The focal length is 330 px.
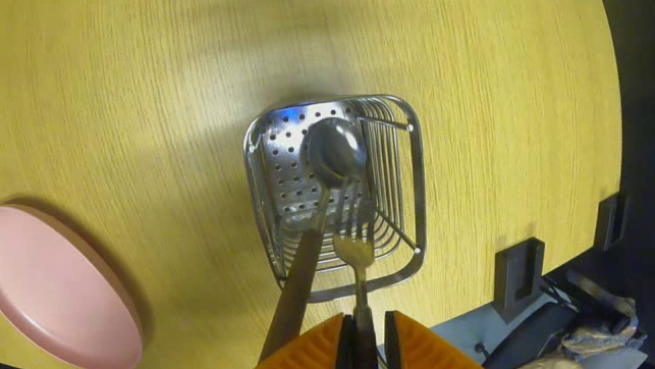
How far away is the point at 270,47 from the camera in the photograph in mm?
219

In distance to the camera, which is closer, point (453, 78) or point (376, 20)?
point (376, 20)

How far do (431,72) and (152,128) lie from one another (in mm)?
220

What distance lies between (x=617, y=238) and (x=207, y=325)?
1.768ft

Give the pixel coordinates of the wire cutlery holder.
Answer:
(336, 191)

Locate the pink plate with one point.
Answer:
(54, 287)

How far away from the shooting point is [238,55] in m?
0.216

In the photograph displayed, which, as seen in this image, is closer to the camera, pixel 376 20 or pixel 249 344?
pixel 376 20

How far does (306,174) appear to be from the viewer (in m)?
0.232

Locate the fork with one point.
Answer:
(356, 253)

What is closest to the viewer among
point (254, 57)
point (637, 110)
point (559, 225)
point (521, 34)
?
point (254, 57)

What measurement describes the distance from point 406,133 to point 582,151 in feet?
0.783

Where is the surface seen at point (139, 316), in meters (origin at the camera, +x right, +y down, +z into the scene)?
(-0.180, 0.136, 0.252)

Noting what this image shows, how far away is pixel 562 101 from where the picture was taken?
0.280m

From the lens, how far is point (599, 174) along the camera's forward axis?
323mm

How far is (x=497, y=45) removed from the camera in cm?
24.9

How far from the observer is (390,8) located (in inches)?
8.84

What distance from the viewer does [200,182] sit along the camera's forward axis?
235mm

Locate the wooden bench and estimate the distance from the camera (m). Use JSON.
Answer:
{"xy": [221, 33], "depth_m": 0.209}

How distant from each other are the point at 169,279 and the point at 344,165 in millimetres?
182

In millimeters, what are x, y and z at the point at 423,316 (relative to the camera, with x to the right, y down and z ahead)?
(97, 160, 317)
